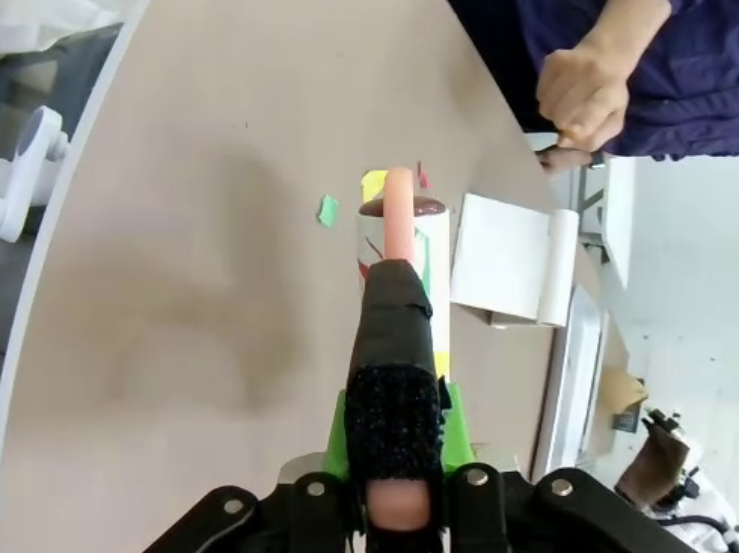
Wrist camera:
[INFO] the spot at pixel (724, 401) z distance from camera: 3.35 m.
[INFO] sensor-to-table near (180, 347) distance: 0.24 m.
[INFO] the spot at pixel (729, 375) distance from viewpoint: 3.37 m.
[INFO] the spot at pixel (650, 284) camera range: 3.93 m.
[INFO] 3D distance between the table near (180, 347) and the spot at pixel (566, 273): 0.36 m.
